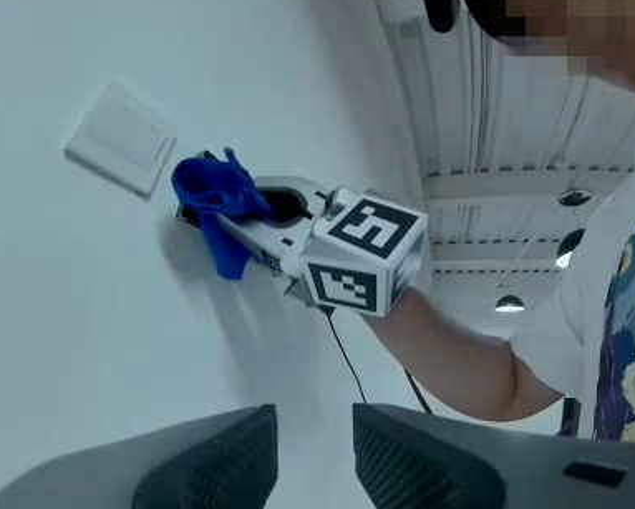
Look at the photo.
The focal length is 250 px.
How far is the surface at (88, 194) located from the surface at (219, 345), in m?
Roughly 0.22 m in a straight line.
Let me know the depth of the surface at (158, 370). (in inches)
It's 8 in away.
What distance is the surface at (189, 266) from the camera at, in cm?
Around 26 cm.
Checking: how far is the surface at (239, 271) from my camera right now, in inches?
It's roughly 11 in from the lens.
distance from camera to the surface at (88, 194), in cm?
Maybe 17 cm.
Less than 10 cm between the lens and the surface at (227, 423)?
yep
